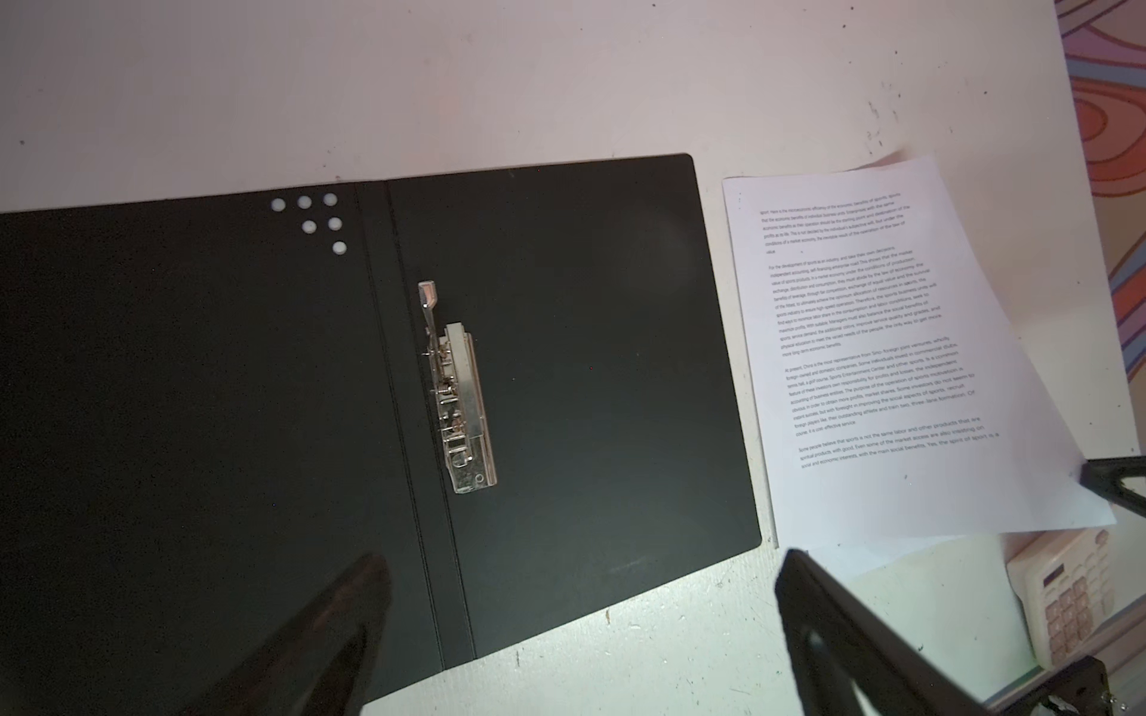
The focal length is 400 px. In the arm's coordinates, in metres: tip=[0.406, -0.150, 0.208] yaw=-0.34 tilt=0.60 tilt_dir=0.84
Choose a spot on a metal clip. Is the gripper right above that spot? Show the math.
Metal clip: pixel (455, 379)
Spot straight below the gripper: (502, 455)
Gap right in the picture ≈ -0.032 m
Gap up in the picture ≈ 0.049 m
Picture right, in the arm's axes = (cos(yaw), sin(yaw)) = (cos(-0.34), sin(-0.34)) = (0.943, -0.333)
Picture up, in the arm's axes = (-sin(yaw), cos(yaw)) = (0.333, 0.943)
Move = gap right × picture right + gap up × picture up = -0.032 × (0.943, -0.333) + 0.049 × (0.333, 0.943) = (-0.014, 0.057) m
New position = tip + move = (0.406, -0.150) + (-0.014, 0.057) = (0.392, -0.093) m
Length of the move = √((-0.014)² + 0.057²) = 0.059 m
Lined up (within 0.02 m)? 0.059 ≥ 0.02, so no
